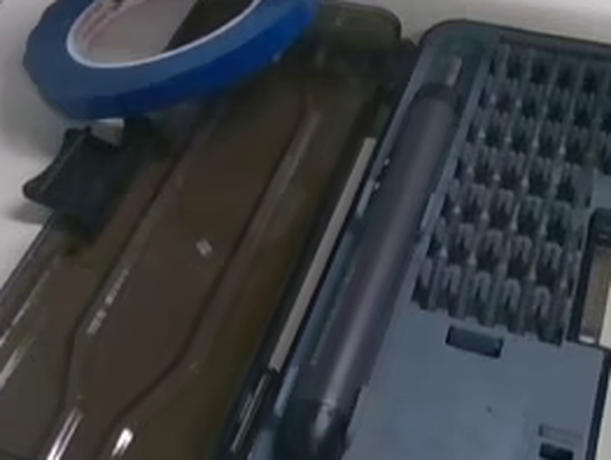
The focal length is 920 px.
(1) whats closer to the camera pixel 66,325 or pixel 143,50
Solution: Pixel 66,325
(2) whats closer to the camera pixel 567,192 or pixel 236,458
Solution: Pixel 236,458
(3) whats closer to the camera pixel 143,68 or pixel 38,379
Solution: Pixel 38,379
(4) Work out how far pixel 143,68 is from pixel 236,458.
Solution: 147 mm
